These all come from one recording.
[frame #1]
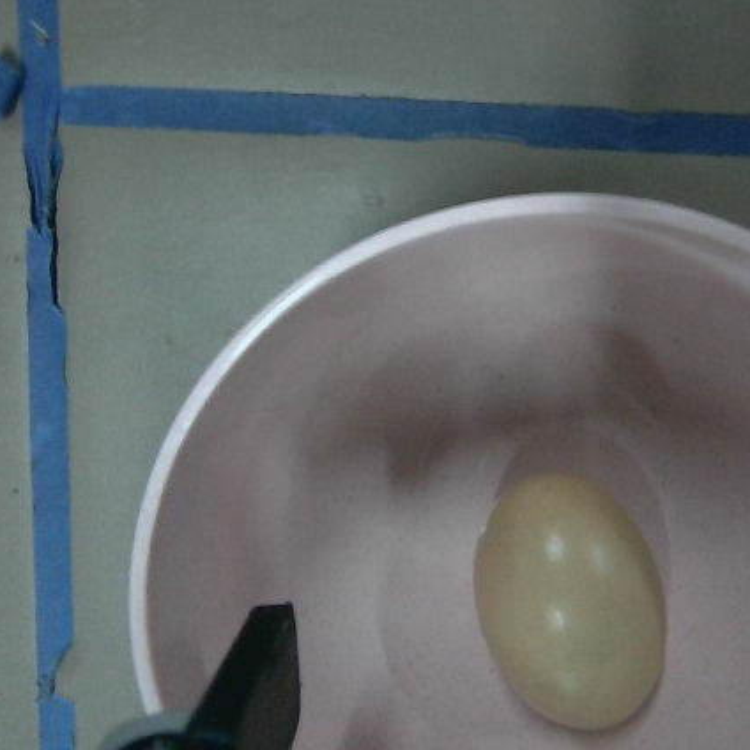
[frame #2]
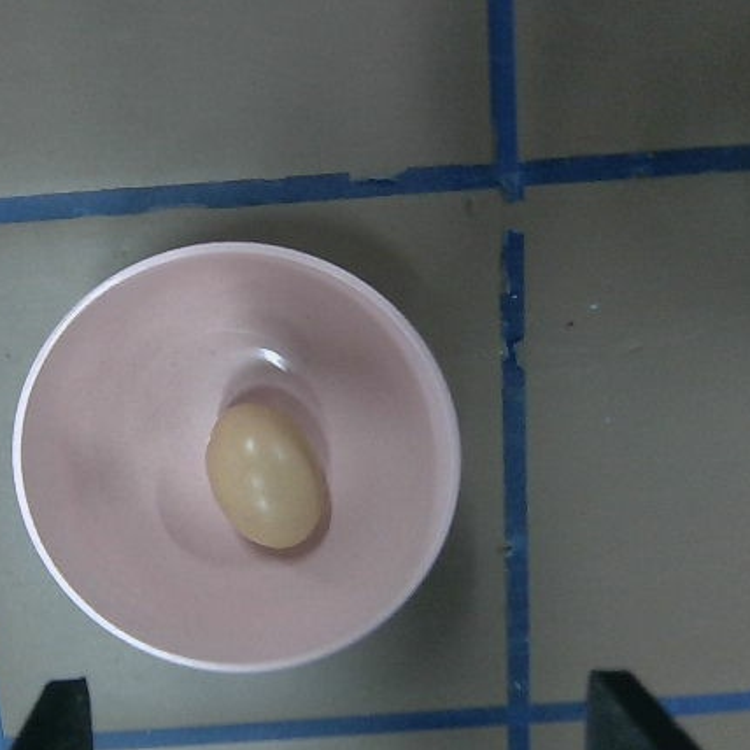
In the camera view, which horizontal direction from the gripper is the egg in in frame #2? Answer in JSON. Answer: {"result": "left"}
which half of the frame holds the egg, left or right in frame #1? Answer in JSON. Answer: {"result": "right"}
